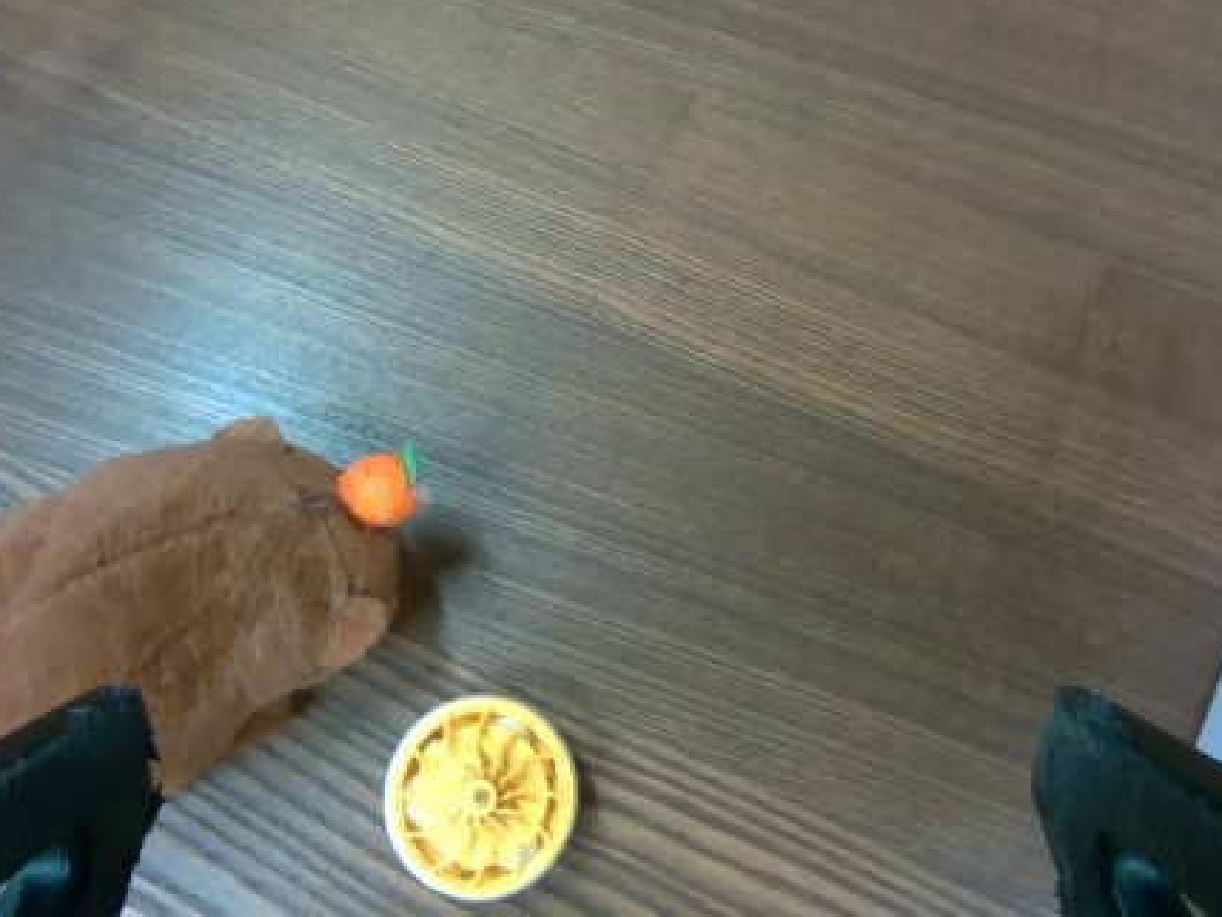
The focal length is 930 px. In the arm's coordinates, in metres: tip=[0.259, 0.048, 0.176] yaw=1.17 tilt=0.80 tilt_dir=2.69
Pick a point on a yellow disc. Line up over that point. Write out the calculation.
Yellow disc: at (479, 790)
Going straight down, the gripper lands at: (557, 734)
Offset right in the picture ≈ -0.020 m
Offset up in the picture ≈ -0.015 m
Picture right, in the arm's axes = (cos(yaw), sin(yaw)) = (cos(1.17), sin(1.17)) = (0.390, 0.921)
Picture up, in the arm's axes = (-sin(yaw), cos(yaw)) = (-0.921, 0.390)
Move = offset right × picture right + offset up × picture up = -0.020 × (0.390, 0.921) + (-0.015) × (-0.921, 0.390) = (0.006, -0.024) m
Target = tip + move = (0.259, 0.048) + (0.006, -0.024) = (0.265, 0.024) m
Length of the move = √(0.006² + (-0.024)²) = 0.025 m
Lined up before moving (within 0.02 m)? 0.025 ≥ 0.02, so no
